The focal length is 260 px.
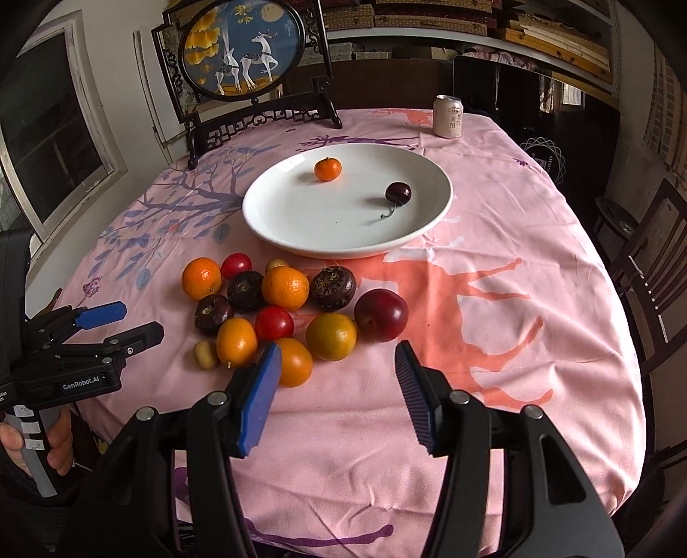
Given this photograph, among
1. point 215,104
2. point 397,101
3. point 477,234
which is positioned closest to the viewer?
point 477,234

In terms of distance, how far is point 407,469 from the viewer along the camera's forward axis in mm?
129

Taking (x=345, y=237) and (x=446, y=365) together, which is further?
(x=345, y=237)

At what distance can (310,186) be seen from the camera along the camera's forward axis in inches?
14.06

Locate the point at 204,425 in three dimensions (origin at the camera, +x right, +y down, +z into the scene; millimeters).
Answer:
(-39, 42, 61)

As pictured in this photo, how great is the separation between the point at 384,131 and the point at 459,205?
31.6 cm

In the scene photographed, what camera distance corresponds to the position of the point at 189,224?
351mm

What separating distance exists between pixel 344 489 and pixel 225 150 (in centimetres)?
68.7

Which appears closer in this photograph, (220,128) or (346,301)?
(346,301)

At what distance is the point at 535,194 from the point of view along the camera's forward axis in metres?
0.299

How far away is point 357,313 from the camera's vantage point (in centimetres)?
19.6

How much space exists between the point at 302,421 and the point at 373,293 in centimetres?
10.5

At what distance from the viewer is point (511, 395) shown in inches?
5.61

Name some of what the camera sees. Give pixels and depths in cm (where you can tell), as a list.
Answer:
- dark stand (241, 56)
- drink can (448, 116): 43.0 cm
- dark cherry (398, 192): 29.3 cm
- red plum (381, 314): 18.3 cm
- white plate (275, 232)
- small mandarin (327, 168): 34.2 cm

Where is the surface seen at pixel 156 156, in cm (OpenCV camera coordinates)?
(-107.5, -72.9, 114.5)

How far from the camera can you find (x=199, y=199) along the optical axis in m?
0.406

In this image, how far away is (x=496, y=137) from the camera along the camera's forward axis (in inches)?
18.05

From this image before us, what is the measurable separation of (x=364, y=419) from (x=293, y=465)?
56 mm
